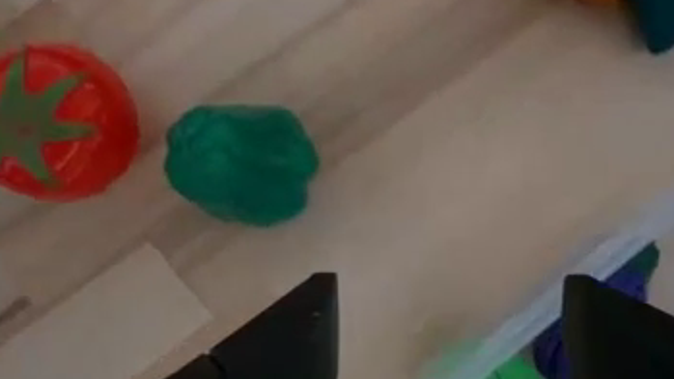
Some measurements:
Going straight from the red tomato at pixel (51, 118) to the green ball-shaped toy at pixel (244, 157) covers 6.2 cm.
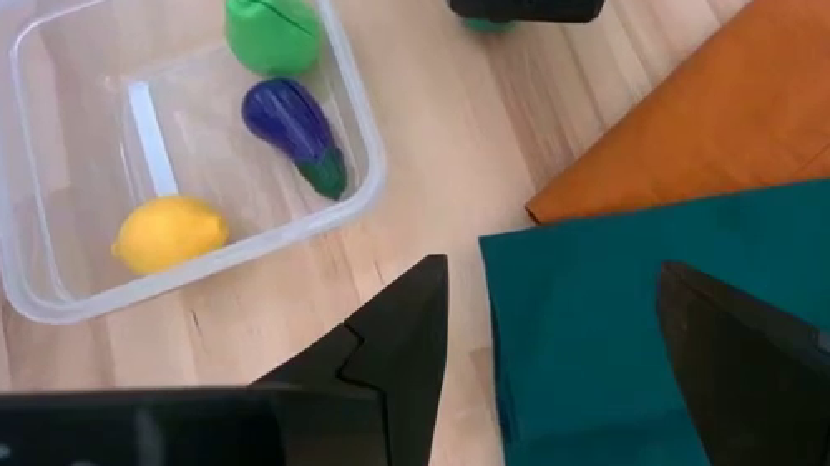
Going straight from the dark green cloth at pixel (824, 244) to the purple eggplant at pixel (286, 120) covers 28.8 cm.
